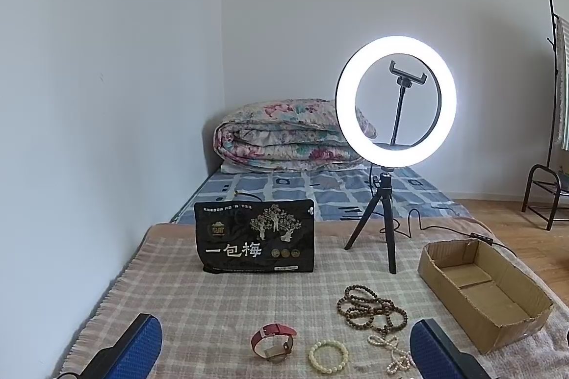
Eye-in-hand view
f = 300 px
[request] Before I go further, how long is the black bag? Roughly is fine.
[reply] 234 mm.
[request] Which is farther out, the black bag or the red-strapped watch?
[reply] The black bag.
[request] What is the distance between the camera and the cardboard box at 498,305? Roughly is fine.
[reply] 451 mm.
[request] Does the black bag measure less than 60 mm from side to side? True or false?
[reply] False.
